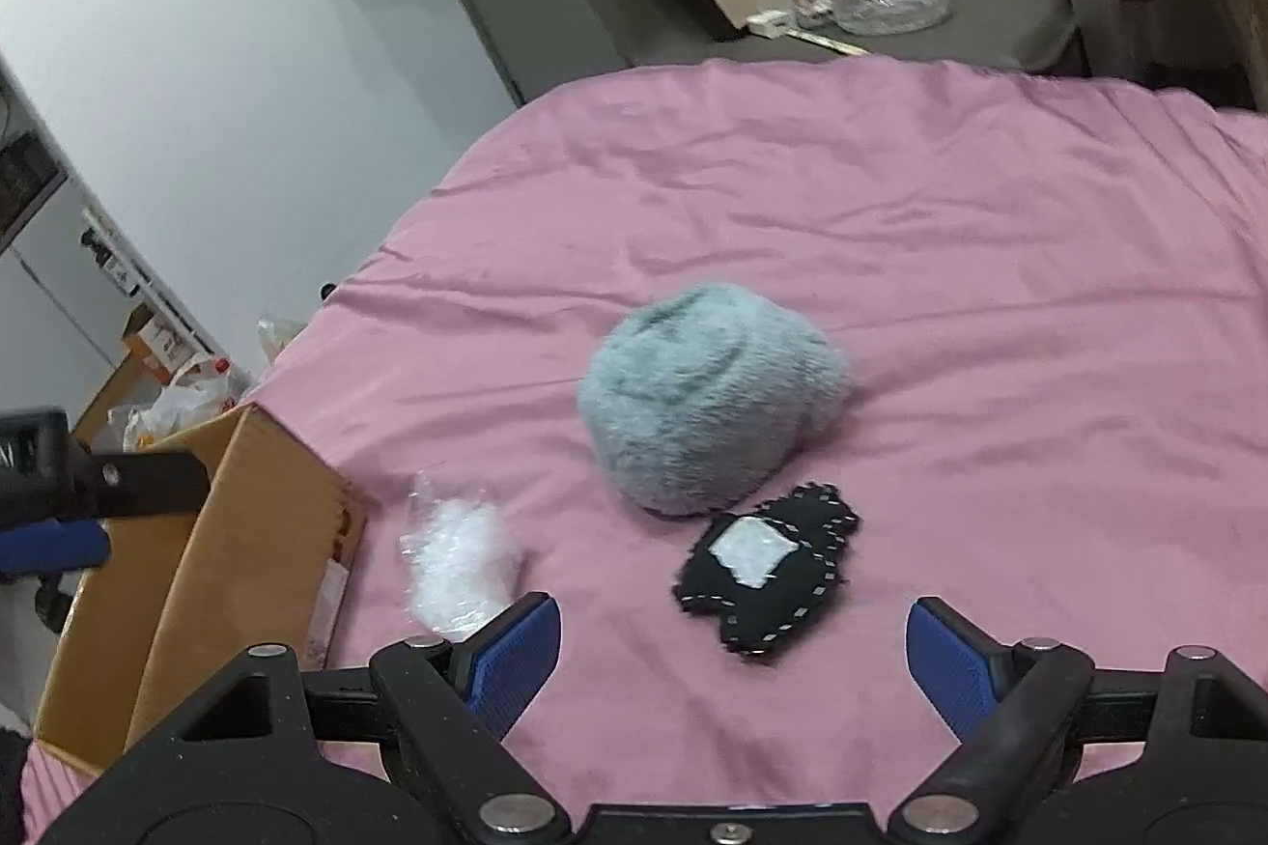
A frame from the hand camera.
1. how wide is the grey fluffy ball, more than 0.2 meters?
no
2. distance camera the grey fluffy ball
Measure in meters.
0.244 meters
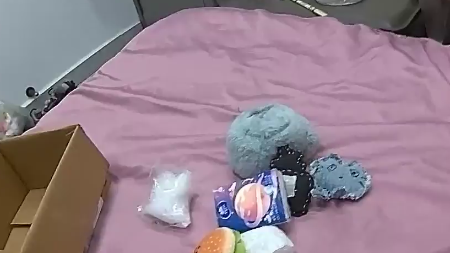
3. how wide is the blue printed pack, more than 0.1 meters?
no
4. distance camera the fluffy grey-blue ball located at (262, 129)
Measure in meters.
0.425 meters
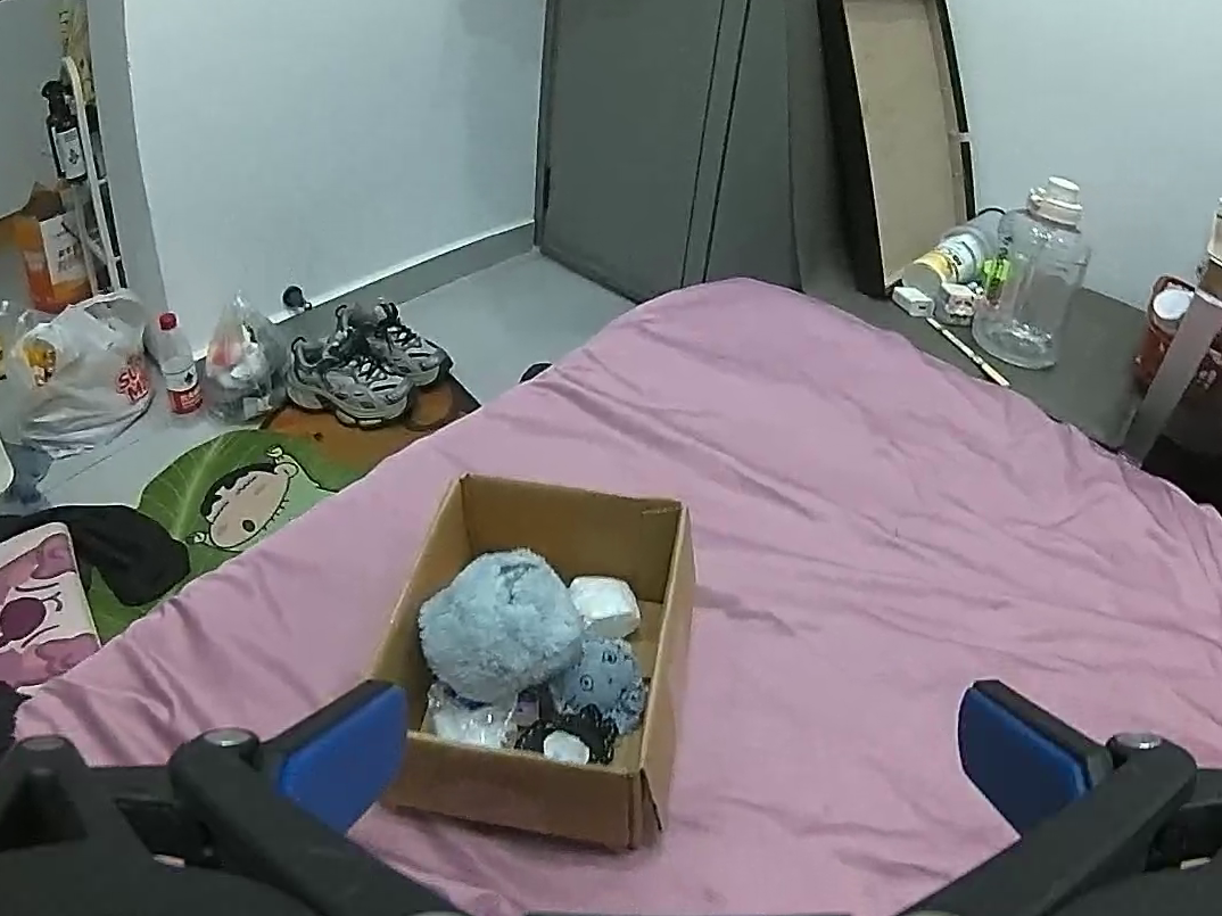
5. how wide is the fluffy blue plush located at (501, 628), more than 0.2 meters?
no
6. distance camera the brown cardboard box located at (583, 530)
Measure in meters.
0.561 meters
